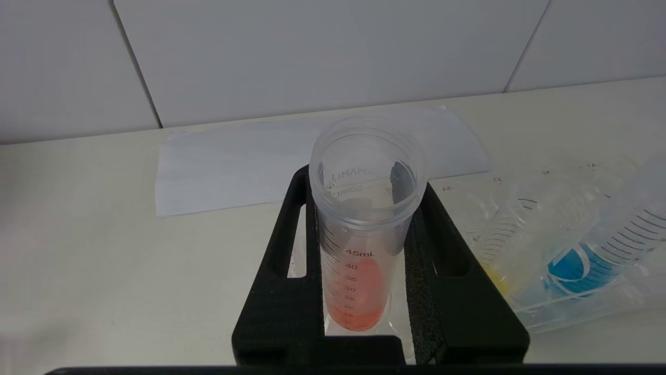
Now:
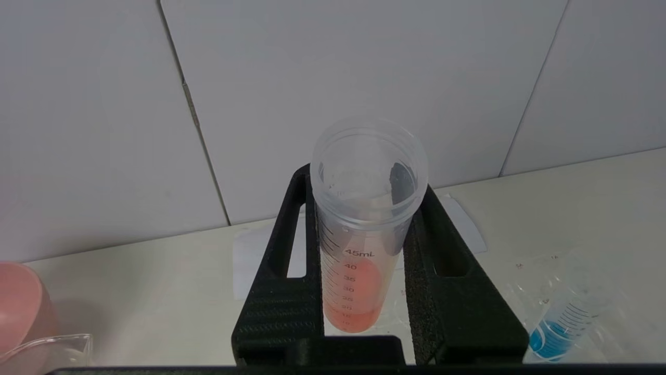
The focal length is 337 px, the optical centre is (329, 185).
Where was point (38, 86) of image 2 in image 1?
out of view
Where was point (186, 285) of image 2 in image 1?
[95, 194]
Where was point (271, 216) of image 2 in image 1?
[221, 120]
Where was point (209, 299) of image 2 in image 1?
[125, 212]
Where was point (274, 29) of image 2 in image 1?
out of view
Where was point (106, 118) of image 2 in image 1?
out of view
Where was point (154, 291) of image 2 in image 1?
[48, 200]
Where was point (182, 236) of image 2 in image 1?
[98, 136]
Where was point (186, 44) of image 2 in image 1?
out of view
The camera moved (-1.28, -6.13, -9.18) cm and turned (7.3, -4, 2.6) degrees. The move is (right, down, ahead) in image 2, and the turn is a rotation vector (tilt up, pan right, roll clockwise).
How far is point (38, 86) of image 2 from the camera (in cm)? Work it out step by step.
In image 1: out of view, so can't triangulate
Estimated depth ~ 29.1 cm
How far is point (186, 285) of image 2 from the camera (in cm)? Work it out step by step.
In image 1: (95, 194)
Lens distortion: small
Without the rotation = (95, 194) rotated by (-7.3, 4, -2.6) degrees = (127, 246)
Parallax in x = 127 - 186 = -59 px
Pixels from centre = 127 - 329 = -202 px
Depth = (focal length * move right - pixels from centre * move ahead) / parallax = (337 * (-1.28) - (-202) * (-9.18)) / (-59) = (-431.36 - 1854.36) / (-59) = -2285.72 / (-59) = 38.7 cm
